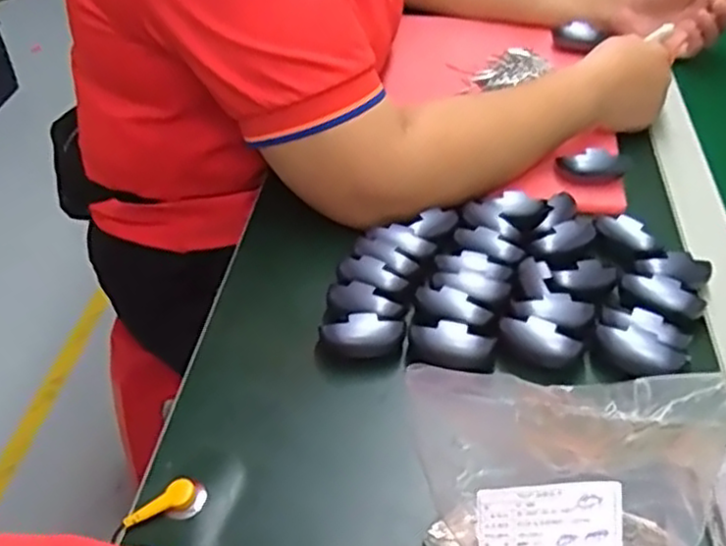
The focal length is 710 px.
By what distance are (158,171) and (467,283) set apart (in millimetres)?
327

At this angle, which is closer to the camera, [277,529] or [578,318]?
[277,529]

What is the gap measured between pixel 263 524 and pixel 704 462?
232 millimetres

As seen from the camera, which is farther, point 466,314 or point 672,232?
point 672,232

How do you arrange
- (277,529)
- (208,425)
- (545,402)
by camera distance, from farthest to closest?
(208,425) > (277,529) > (545,402)

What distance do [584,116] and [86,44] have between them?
42.2cm

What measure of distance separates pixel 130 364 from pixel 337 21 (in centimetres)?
52.5

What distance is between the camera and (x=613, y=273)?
0.50 meters

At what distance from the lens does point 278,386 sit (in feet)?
1.51

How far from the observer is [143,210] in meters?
0.67

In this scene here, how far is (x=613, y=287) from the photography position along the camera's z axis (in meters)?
0.50

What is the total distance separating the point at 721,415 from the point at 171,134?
0.49 m

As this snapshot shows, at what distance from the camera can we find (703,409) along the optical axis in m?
0.32

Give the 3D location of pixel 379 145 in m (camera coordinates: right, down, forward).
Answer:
(0.012, -0.093, 0.517)

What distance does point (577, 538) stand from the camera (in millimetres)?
350

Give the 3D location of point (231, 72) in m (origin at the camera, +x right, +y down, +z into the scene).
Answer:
(-0.093, -0.142, 0.501)

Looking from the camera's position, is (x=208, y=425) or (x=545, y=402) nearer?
(x=545, y=402)

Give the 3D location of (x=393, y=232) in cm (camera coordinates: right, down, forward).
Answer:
(2.3, -3.0, 52.3)

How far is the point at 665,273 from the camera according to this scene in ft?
1.62

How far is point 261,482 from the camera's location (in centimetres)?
41.6

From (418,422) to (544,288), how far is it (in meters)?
0.17

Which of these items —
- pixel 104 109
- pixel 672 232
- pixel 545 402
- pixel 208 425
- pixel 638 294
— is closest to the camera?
pixel 545 402

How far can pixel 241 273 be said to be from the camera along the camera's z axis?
1.772ft
